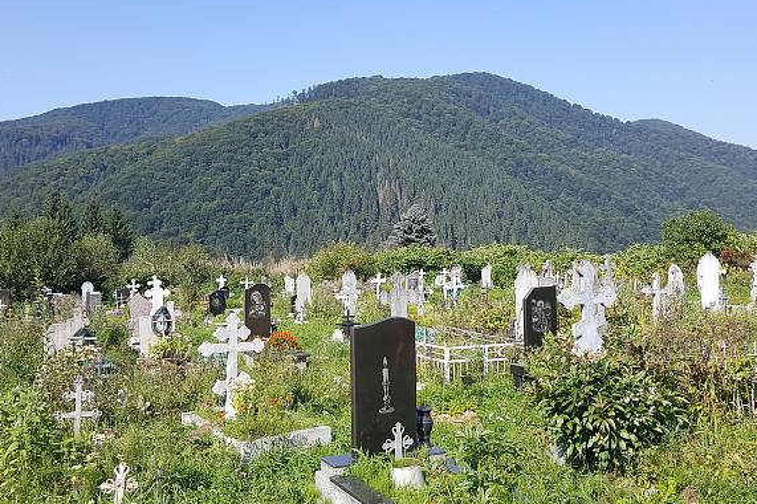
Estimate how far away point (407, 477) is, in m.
7.645
